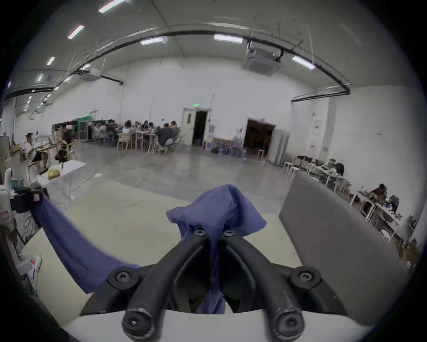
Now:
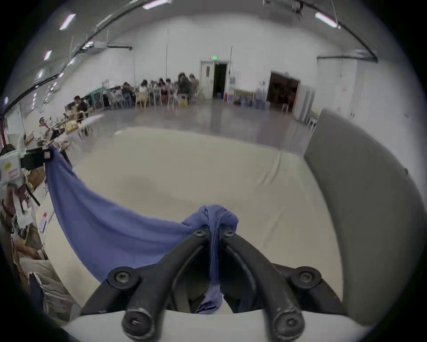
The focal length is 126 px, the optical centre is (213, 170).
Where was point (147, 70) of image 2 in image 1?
[133, 107]
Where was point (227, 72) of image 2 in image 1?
[207, 120]
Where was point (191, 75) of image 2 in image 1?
[172, 122]
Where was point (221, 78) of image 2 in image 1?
[201, 125]
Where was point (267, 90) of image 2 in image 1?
[244, 137]
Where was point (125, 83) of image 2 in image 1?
[110, 120]
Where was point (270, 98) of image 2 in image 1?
[246, 144]
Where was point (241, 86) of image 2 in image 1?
[219, 135]
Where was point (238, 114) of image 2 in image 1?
[215, 163]
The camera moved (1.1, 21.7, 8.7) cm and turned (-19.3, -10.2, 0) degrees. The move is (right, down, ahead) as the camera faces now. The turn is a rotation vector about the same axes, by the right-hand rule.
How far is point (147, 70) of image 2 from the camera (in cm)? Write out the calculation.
Same point in image 1: (133, 107)
Lens distortion: too large to triangulate
Depth by eye ≈ 512.6 cm
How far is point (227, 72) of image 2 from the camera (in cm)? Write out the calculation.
Same point in image 1: (207, 120)
Lens distortion: too large to triangulate
Depth by eye ≈ 492.7 cm
